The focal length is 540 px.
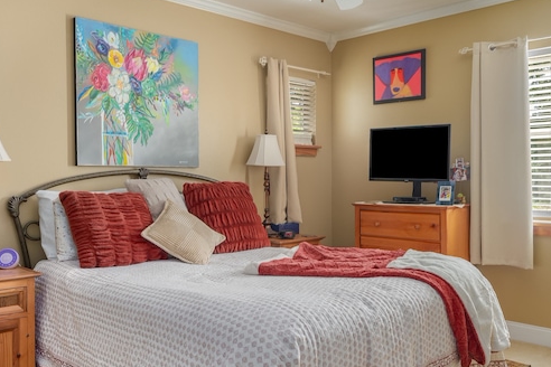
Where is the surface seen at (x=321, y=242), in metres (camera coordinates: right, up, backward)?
(0.46, -0.57, -5.25)

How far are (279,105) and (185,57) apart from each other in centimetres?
97

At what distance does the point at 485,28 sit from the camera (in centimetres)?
417

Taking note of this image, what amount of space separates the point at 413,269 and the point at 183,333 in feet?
3.87

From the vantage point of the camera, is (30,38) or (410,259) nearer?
(410,259)

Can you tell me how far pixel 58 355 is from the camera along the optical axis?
2740 millimetres

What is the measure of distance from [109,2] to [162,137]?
99cm

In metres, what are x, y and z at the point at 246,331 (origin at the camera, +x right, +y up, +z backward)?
(-0.09, -0.49, -1.79)

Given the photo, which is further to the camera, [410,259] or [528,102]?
[528,102]

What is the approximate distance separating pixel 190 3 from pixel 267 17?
0.78 meters

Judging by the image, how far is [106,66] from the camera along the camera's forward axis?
3670 mm

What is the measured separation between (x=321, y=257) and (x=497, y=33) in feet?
7.96

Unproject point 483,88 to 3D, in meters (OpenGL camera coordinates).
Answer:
(1.59, 0.72, -4.06)

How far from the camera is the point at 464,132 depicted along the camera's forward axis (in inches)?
170

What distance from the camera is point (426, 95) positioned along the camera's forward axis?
15.0 feet

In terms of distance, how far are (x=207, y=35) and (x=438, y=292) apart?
2.85 m

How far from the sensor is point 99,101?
3.63 meters

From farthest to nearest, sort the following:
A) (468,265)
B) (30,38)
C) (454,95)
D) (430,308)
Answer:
(454,95) → (30,38) → (468,265) → (430,308)

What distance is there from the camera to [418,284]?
2.39 metres

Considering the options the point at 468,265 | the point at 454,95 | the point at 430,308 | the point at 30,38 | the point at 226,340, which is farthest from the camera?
the point at 454,95

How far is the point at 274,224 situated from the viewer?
453cm

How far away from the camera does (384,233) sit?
4.22 m

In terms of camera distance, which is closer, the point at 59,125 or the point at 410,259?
the point at 410,259
